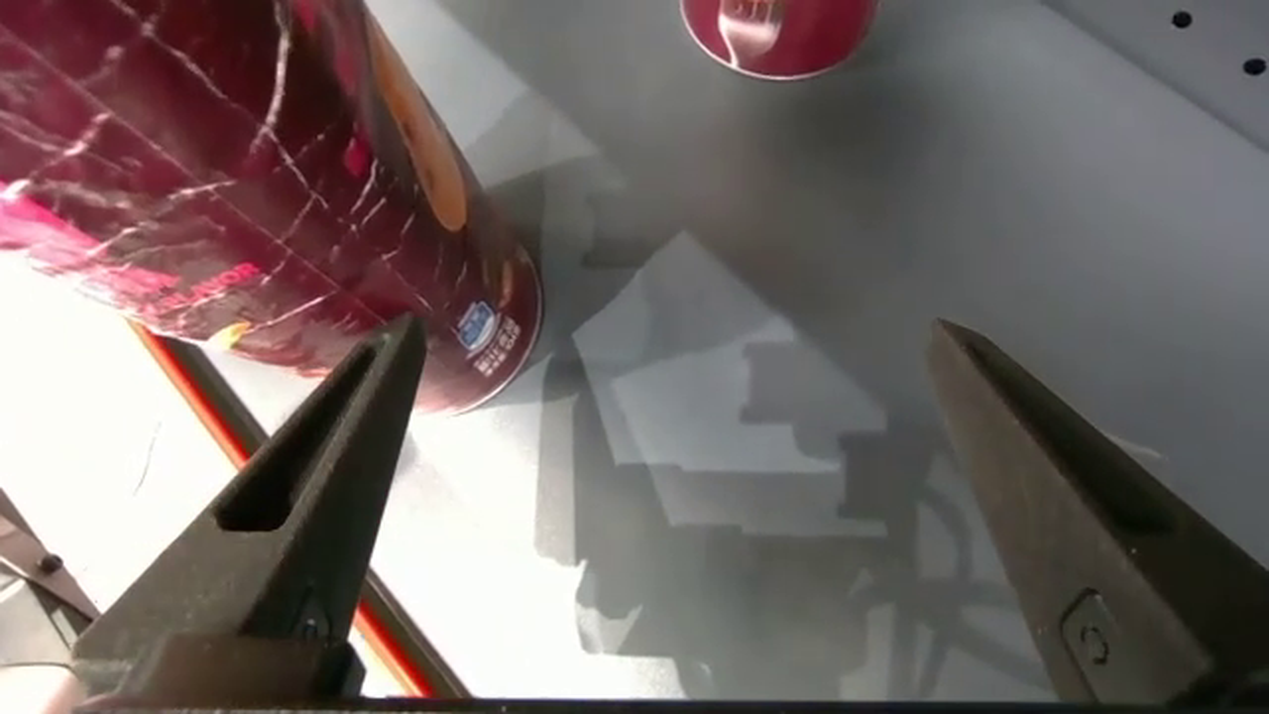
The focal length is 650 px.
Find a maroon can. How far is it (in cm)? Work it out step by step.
Position in the image: (778, 38)
Endpoints: (696, 39), (861, 39)
Size in the image = 861 − 696 = 165 px
Actual size ≈ 5.6 cm
Depth = focal length × actual size / size in the image = 650 × 5.6 / 165 = 22.1 cm
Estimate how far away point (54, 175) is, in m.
0.066
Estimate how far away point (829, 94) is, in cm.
23.7
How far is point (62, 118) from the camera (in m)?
0.061
